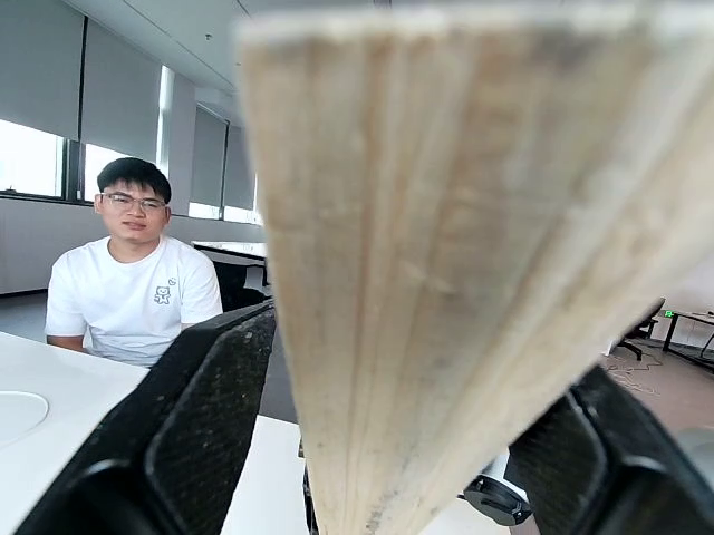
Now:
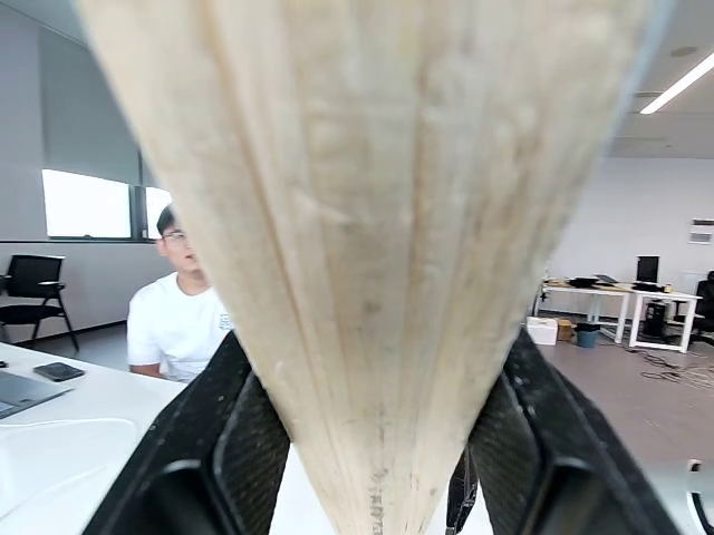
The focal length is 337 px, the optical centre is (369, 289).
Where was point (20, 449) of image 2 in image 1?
out of view
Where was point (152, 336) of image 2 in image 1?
[76, 305]
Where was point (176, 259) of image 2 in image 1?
[112, 222]
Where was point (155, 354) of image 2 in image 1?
[78, 326]
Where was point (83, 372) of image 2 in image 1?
out of view
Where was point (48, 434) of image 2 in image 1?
out of view
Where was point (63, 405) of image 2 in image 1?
out of view
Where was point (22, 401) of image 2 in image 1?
out of view
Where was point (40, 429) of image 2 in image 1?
out of view
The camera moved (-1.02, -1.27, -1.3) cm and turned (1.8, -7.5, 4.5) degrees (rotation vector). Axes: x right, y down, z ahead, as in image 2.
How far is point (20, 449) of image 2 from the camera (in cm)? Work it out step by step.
Same point in image 1: out of view, so can't triangulate
Estimated depth ≈ 62.0 cm
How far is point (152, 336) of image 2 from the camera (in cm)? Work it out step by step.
Same point in image 1: (76, 305)
Lens distortion: small
With the camera's turn undone = (76, 305) rotated by (-1.8, 7.5, -4.5) degrees = (147, 333)
Parallax in x = 147 − 152 = -5 px, too small to triangulate
Estimated depth ≈ 114.7 cm
